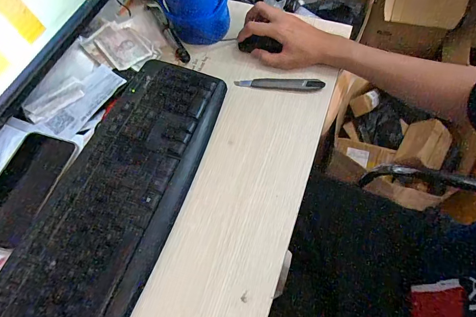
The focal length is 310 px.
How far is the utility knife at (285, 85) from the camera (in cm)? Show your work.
Edge pixels: (234, 84), (325, 85)
Physical span across the line of sight ~ 15.4 cm
Span in the image = sqrt((325 - 234)**2 + (85 - 84)**2) = 91 px
Distance from the camera = focal length * physical span / span in the image = 310 * 15.4 / 91 = 52.5 cm
